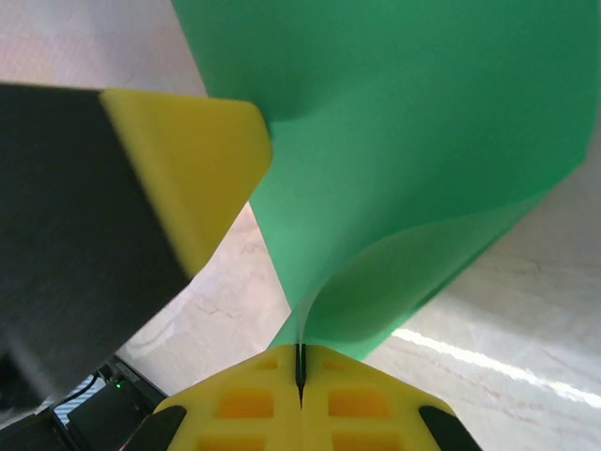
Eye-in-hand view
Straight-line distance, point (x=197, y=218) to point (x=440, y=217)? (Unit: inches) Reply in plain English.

My estimate is 2.2 inches.

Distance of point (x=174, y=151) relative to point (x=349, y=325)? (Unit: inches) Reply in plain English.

Just about 2.9 inches.

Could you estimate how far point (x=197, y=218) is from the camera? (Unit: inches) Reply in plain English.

Estimated at 2.7 inches.

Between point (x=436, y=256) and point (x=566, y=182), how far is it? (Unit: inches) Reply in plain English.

I get 1.3 inches.

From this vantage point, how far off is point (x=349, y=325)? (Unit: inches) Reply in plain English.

About 4.4 inches from the camera.

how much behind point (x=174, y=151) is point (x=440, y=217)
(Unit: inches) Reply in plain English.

Just about 0.9 inches.

